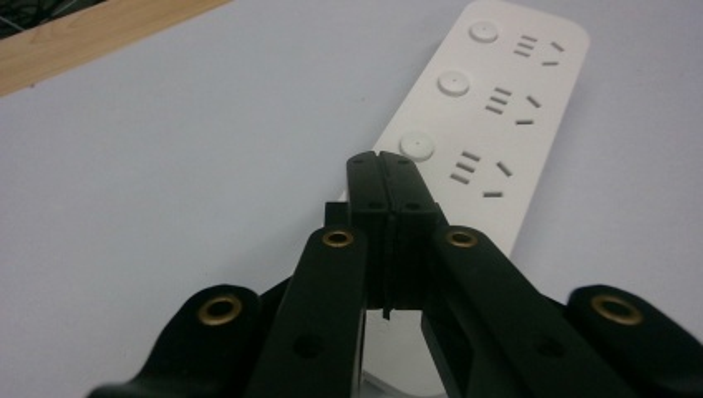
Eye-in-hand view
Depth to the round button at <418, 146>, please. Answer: 15.5 cm
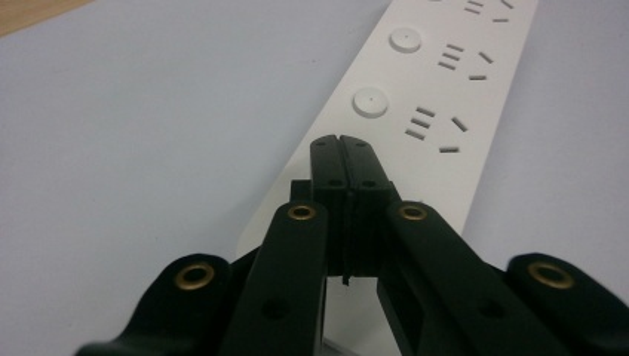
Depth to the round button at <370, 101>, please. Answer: 13.5 cm
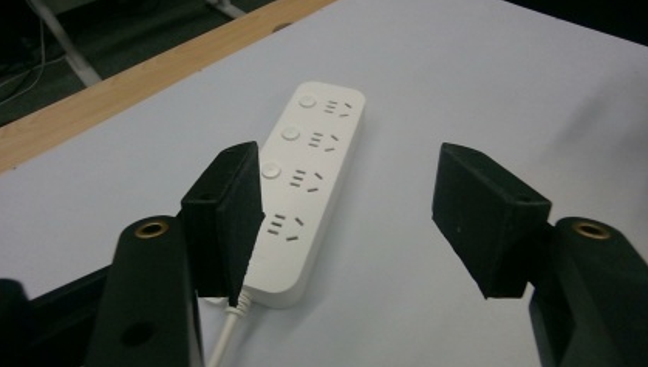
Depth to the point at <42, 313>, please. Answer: 6.4 cm
